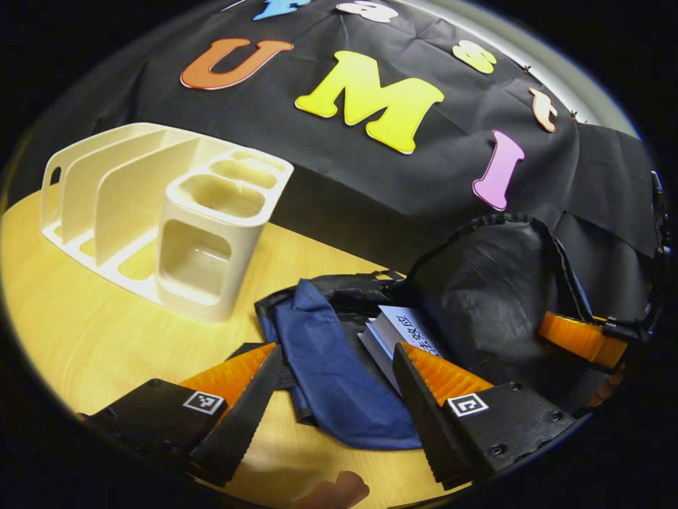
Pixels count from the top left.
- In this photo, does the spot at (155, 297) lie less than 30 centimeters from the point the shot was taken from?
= Yes
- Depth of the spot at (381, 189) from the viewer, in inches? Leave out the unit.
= 21.7
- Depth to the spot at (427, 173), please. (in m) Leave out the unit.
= 0.531
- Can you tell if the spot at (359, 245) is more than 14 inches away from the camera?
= Yes
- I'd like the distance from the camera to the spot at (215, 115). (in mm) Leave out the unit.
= 409
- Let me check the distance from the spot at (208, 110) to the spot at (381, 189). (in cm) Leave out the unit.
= 54.0
